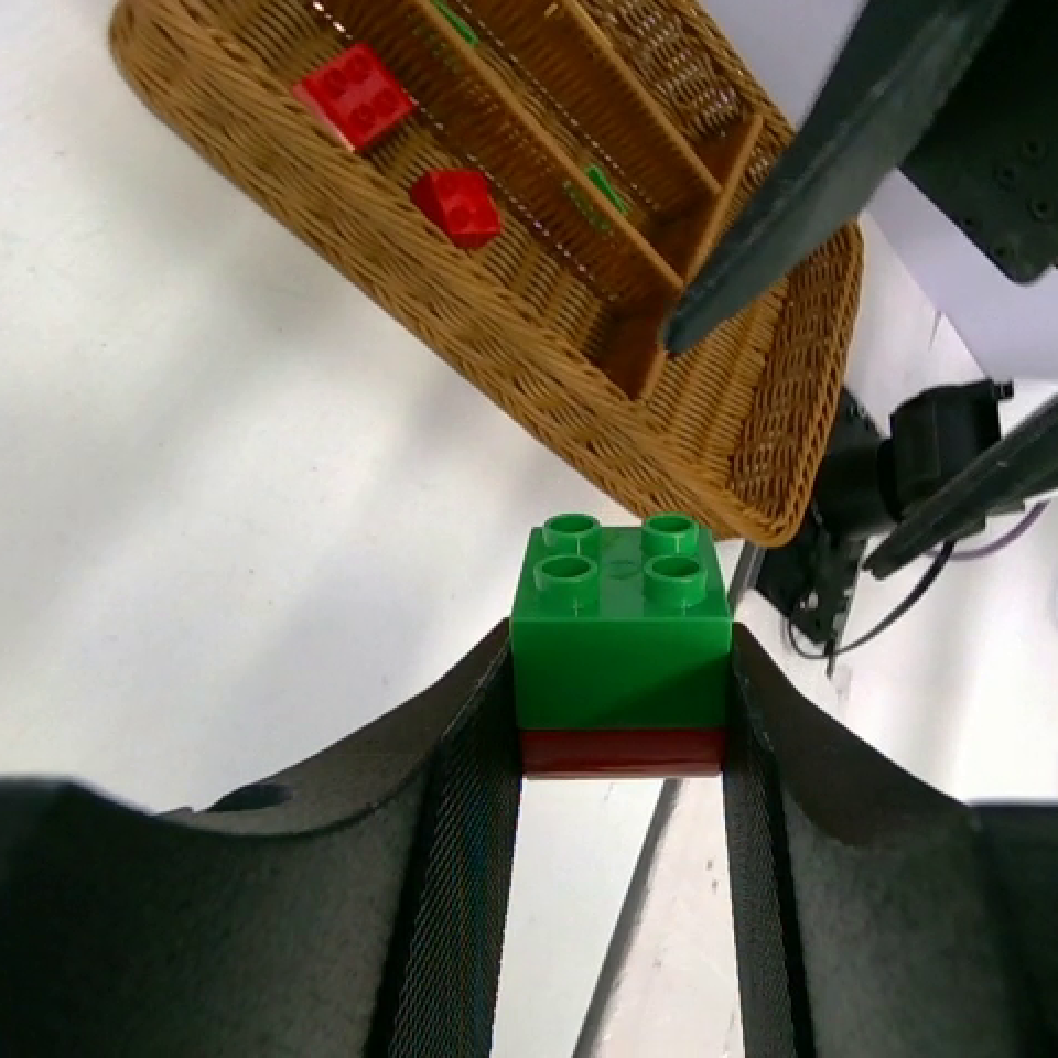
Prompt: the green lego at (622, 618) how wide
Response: 3.0 cm

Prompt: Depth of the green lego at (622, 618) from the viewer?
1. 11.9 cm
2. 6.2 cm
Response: 1.

